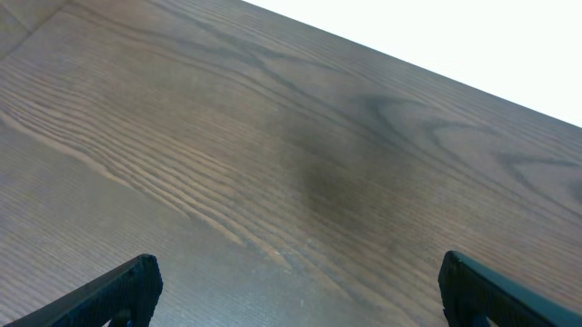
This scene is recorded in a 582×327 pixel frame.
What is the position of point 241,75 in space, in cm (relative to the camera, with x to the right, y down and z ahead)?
(-7.7, -13.0, 43.6)

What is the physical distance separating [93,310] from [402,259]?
1.095 feet

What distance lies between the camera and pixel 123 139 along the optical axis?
390 millimetres

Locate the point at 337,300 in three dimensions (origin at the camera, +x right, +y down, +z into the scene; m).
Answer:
(0.049, 0.149, 0.322)

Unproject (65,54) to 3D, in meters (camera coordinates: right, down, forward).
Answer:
(-0.346, -0.165, 0.442)

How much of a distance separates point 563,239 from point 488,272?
39.9 centimetres

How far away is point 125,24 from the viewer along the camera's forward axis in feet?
1.542

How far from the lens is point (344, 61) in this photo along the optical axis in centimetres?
45.1

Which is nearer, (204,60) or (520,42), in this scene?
(520,42)

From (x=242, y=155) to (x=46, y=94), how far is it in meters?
0.299

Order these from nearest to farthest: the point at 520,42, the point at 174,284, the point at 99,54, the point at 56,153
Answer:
1. the point at 174,284
2. the point at 520,42
3. the point at 56,153
4. the point at 99,54

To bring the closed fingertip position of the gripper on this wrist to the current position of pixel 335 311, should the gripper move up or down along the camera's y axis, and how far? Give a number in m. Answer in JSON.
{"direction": "down", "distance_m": 0.126}

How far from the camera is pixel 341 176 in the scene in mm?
379

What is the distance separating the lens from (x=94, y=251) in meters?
0.334

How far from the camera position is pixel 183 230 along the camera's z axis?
34.6 cm

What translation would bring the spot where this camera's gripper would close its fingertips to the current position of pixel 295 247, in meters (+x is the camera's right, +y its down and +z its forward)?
(0.003, 0.063, 0.247)

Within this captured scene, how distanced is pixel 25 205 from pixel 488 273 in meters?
0.465

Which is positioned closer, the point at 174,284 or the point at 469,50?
the point at 174,284

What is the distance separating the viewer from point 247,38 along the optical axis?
0.464 meters

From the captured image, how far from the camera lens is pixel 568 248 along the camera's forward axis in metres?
0.351

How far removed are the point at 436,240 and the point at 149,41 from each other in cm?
49.7

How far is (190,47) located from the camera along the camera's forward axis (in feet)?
1.491

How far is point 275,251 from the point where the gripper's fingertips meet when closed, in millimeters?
255

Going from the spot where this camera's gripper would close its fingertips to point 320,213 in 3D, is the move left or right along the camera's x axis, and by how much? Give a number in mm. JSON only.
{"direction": "right", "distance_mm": 34}

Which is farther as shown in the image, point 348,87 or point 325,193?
point 348,87

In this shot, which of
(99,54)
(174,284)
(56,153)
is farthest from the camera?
(99,54)

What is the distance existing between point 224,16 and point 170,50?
0.344 feet
